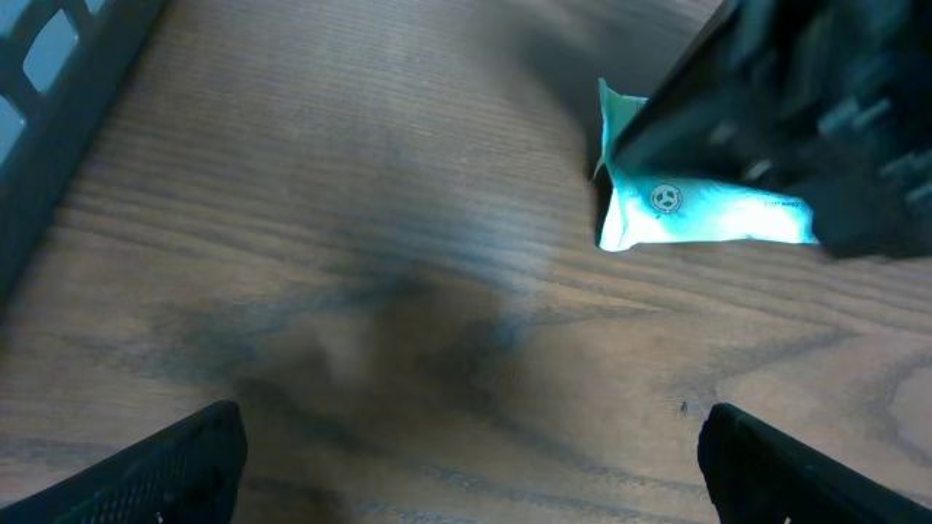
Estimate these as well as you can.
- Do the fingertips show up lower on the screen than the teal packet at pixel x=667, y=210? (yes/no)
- Yes.
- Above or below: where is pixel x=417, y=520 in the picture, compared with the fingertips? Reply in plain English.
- Pixel x=417, y=520 appears below the fingertips in the picture.
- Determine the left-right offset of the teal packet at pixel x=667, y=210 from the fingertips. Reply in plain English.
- To be in line with the teal packet at pixel x=667, y=210, the fingertips should slide 8.8 centimeters to the right.
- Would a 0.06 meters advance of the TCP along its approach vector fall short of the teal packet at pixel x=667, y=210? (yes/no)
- yes
